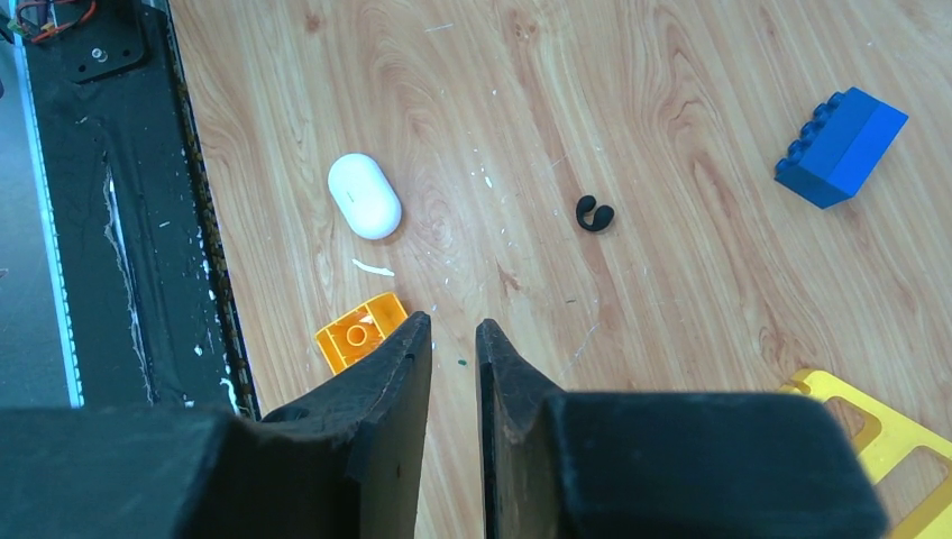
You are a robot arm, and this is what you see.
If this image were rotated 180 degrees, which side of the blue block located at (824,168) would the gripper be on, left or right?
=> right
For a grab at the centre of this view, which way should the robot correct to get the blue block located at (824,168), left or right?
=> right
